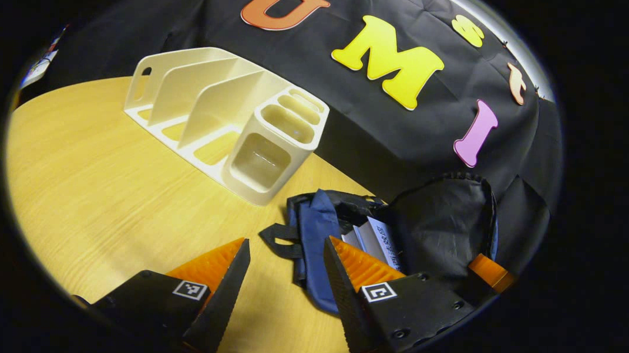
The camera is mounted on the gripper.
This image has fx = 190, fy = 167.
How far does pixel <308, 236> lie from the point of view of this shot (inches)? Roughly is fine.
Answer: Approximately 11 in.
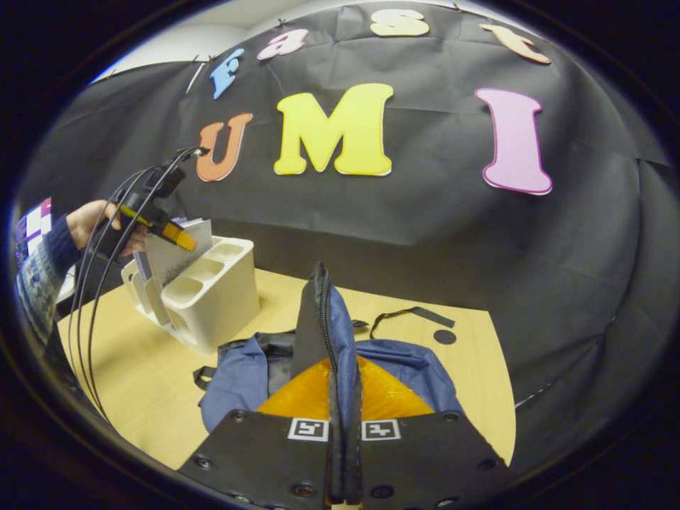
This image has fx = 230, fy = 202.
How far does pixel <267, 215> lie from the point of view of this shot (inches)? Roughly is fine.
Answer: Approximately 27 in.
